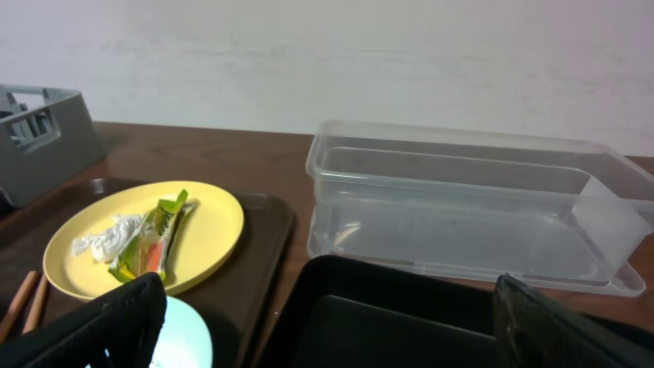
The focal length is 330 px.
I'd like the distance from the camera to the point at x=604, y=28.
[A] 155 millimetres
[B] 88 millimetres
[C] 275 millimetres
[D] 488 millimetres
D
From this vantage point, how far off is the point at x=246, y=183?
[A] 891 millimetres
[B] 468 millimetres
B
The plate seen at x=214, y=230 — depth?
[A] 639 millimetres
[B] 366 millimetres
B
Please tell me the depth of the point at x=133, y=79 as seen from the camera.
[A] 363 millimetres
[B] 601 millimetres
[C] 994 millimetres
B
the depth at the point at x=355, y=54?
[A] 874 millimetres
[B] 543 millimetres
B
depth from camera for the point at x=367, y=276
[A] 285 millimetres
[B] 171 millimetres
A
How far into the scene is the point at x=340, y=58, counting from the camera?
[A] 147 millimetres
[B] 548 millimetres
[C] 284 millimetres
B
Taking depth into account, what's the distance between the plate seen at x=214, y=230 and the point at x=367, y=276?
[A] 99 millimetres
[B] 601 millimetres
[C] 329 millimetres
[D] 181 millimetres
D
